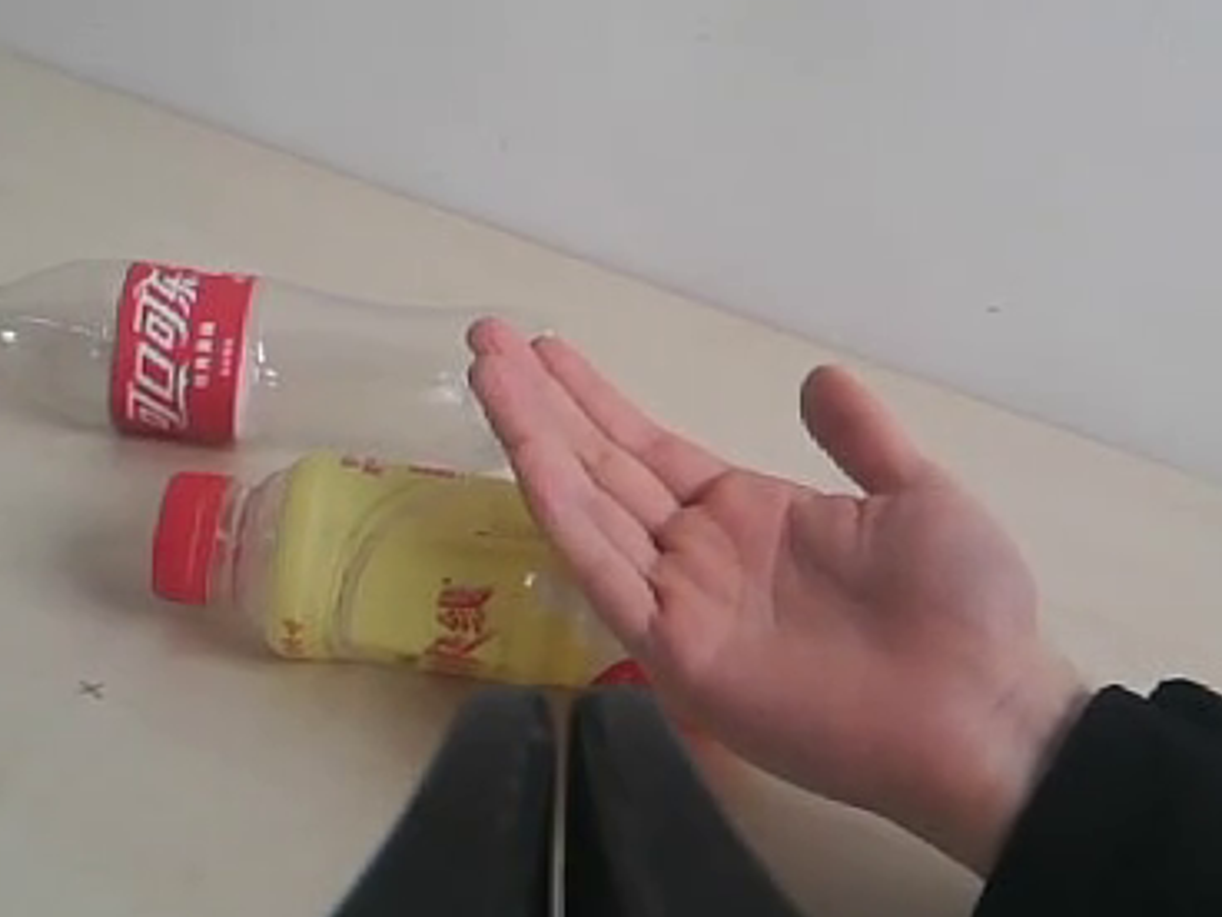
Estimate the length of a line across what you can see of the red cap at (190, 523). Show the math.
Real size ≈ 4.0 cm
Edge pixels: (174, 601), (201, 474)
Apparent size = √((201 - 174)² + (601 - 474)²) = 130 px
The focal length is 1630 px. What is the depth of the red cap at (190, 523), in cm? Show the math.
Depth = focal length × real size / apparent size = 1630 × 4.0 / 130 = 50.2 cm
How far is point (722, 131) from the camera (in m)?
0.752
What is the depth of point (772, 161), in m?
0.747
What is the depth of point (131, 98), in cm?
89.9
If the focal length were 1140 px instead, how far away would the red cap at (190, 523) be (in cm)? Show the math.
Depth = focal length × real size / apparent size = 1140 × 4.0 / 130 = 35.1 cm
